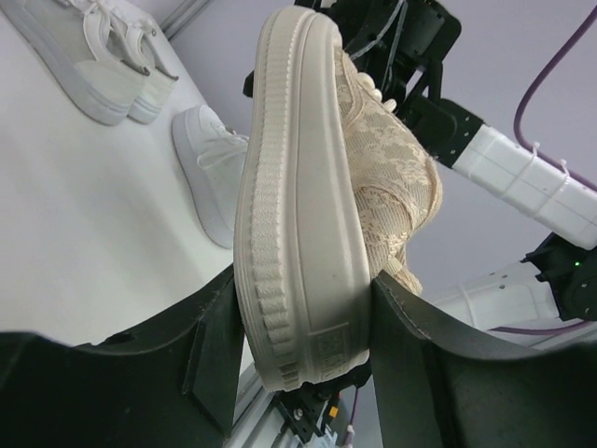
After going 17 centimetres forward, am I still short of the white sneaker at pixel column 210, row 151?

Yes

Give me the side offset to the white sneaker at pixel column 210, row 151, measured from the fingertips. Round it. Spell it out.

Left by fourteen centimetres

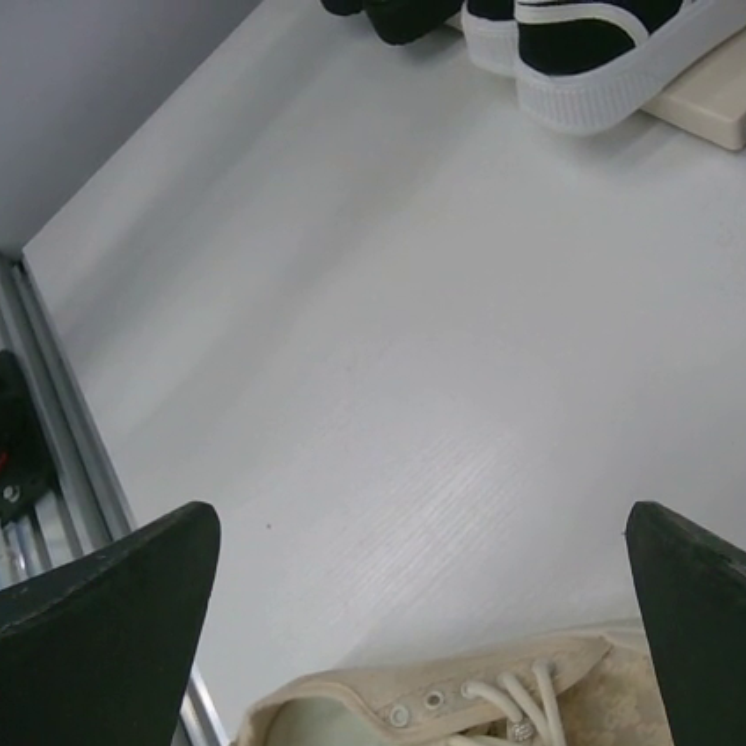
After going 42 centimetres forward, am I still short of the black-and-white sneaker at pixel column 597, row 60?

No

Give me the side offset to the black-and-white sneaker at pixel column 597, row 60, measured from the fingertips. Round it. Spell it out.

Right by nine centimetres

